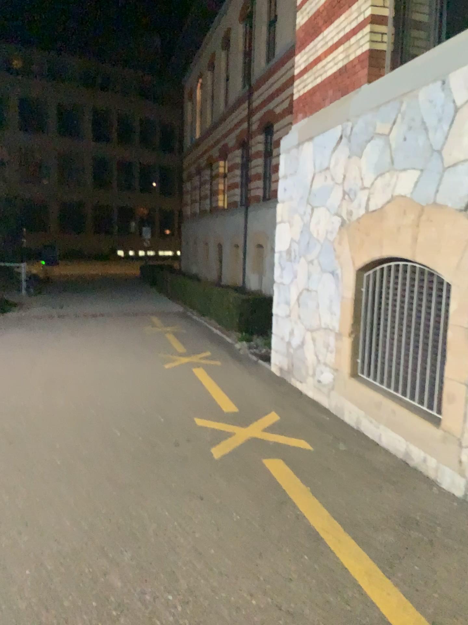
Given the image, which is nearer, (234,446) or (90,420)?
(234,446)

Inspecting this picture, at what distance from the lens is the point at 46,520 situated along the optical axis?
9.95 ft

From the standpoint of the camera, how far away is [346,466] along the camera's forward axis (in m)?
3.80

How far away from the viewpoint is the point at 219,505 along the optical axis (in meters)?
3.21

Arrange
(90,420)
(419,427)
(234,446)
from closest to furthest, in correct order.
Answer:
(419,427)
(234,446)
(90,420)

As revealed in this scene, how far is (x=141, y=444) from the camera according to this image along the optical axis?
4223mm

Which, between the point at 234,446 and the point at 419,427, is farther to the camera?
the point at 234,446

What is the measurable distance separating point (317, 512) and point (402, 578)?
70cm

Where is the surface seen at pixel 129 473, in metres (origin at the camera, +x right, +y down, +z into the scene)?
(-0.73, 1.17, 3.66)

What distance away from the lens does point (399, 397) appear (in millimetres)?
4102

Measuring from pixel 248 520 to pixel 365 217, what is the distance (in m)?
2.65

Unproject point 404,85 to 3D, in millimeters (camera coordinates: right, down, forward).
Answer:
(1261, -1616, 3840)

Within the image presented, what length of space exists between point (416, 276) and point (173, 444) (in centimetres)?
232

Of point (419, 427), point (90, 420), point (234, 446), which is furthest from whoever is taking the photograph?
point (90, 420)

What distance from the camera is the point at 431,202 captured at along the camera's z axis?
3525mm

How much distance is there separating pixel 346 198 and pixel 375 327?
1222 mm

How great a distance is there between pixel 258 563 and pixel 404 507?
1066 mm

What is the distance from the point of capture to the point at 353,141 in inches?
181

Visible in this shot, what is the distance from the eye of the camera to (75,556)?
2.66 meters

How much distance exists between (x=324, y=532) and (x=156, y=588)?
3.20ft

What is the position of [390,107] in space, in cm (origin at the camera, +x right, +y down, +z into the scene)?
(122, -154, 406)

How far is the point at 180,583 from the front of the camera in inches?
96.1
